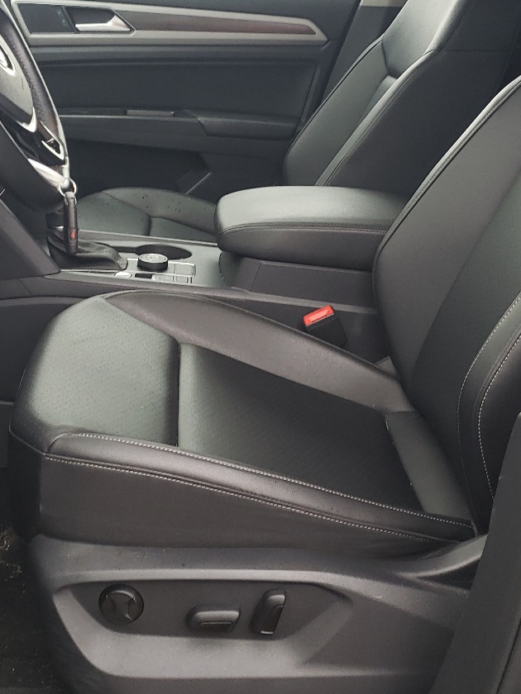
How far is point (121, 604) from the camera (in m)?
0.936
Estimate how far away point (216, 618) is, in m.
0.939
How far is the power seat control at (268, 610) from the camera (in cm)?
94.6
